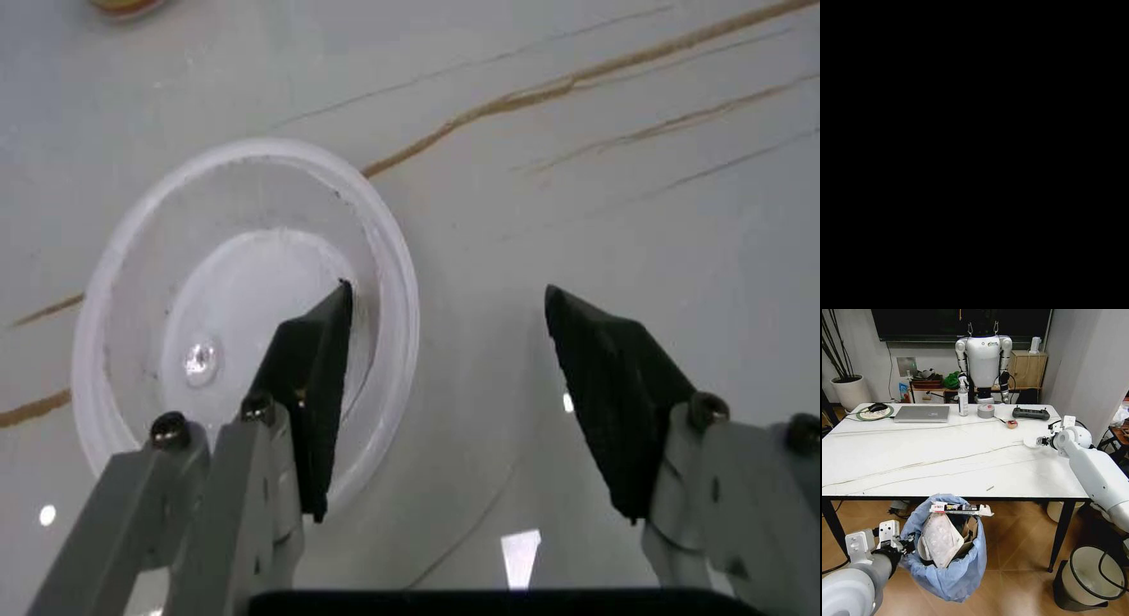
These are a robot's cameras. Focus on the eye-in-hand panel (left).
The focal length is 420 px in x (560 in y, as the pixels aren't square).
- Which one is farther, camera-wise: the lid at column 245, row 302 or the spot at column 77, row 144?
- the spot at column 77, row 144
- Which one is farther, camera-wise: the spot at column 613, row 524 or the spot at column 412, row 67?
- the spot at column 412, row 67
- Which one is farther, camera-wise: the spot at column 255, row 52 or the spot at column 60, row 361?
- the spot at column 255, row 52
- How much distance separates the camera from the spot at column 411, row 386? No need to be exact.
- 13 centimetres
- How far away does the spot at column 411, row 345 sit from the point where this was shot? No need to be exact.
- 13 centimetres
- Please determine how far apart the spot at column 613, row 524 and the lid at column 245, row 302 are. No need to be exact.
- 13 centimetres
